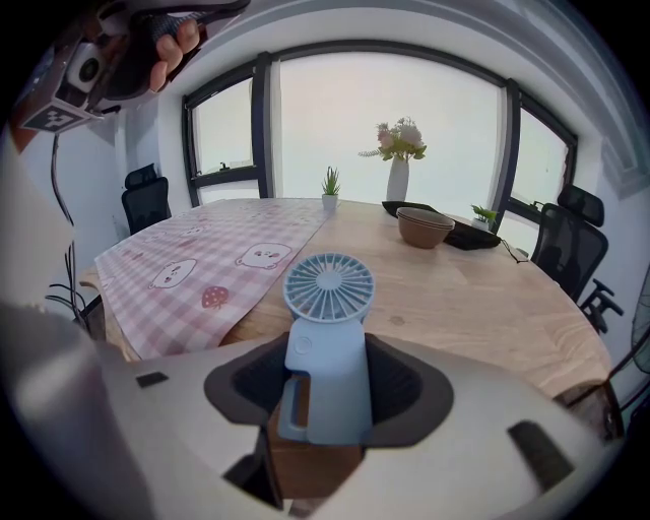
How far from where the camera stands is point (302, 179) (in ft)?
3.347

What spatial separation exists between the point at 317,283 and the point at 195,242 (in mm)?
343

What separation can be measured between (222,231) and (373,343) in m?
0.403

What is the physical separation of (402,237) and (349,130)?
0.911 m

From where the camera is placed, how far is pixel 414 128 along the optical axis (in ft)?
1.155

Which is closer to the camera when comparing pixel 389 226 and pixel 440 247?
pixel 440 247

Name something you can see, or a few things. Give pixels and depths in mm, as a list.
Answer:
- fan [327, 290]: 106 mm

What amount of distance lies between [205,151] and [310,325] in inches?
69.84

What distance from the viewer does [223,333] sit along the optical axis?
0.373ft

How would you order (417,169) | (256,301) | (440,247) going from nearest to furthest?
1. (256,301)
2. (440,247)
3. (417,169)

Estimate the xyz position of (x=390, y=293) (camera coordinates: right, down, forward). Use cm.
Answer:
(7.3, 3.9, 17.2)

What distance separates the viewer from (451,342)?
0.363ft

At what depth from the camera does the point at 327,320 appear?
94 mm

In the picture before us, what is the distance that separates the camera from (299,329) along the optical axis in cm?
9.2

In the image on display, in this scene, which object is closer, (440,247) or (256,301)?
(256,301)

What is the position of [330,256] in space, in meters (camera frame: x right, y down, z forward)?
(0.001, -0.003, 0.120)

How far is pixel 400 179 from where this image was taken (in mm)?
479

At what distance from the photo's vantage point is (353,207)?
55.1 centimetres
